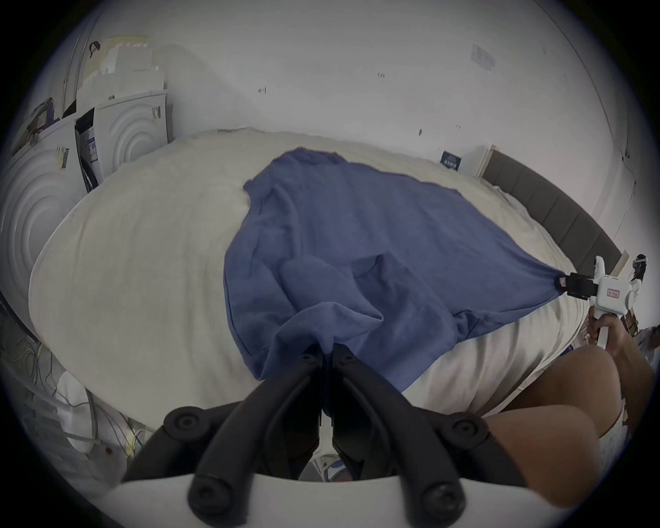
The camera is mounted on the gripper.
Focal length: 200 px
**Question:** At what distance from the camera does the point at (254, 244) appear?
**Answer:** 204 mm

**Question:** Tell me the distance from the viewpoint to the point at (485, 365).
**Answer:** 158 mm

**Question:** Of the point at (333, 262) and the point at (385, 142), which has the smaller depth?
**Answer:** The point at (333, 262)

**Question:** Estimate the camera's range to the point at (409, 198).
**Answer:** 382 mm

